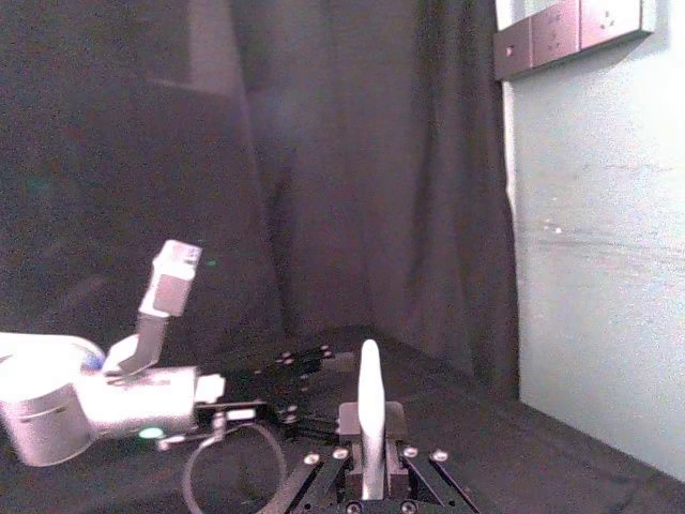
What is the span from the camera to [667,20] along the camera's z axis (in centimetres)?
58.4

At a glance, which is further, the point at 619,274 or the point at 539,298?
the point at 539,298

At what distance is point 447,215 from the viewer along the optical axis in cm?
86.5

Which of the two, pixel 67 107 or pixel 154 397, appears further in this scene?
pixel 67 107

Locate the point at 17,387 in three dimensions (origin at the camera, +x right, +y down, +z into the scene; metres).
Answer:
(-0.249, 0.099, 0.321)

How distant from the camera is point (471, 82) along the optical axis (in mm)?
814

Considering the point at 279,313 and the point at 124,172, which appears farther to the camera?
the point at 279,313

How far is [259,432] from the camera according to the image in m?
0.531

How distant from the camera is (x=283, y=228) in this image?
0.816m

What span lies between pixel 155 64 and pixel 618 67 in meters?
0.739

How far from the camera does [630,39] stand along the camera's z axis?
61.7cm

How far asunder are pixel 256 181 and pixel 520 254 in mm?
551

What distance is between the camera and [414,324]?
0.909 meters

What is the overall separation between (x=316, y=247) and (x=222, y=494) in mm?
499

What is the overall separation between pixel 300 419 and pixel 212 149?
541mm

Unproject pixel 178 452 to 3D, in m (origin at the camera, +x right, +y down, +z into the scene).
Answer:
(-0.197, 0.234, 0.503)

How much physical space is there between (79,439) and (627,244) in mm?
776

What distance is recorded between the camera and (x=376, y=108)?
31.91 inches

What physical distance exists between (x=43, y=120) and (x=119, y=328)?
0.366 meters

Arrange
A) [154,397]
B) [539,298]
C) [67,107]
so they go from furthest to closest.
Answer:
[539,298] → [67,107] → [154,397]

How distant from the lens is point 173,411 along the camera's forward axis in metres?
0.350

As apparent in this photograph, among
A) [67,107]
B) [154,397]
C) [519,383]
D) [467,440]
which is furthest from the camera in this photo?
[519,383]

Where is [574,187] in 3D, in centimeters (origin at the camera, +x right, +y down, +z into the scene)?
(41.1, -12.4, 74.2)
